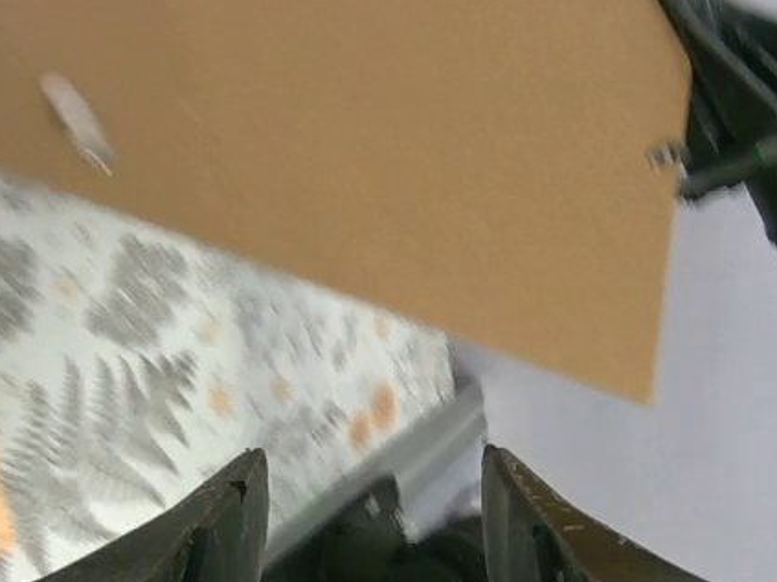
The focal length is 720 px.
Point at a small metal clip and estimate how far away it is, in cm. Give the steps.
Location: (70, 107)
Edges: (51, 73), (109, 173)
Size in the image = sqrt((109 - 51)^2 + (173 - 73)^2) = 116 px
Actual size ≈ 2.8 cm
Depth = focal length * actual size / size in the image = 720 * 2.8 / 116 = 17.4 cm
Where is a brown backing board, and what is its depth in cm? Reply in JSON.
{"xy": [410, 122], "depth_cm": 22.4}
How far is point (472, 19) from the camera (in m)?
0.240
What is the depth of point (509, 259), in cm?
23.8
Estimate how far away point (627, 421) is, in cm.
71.1
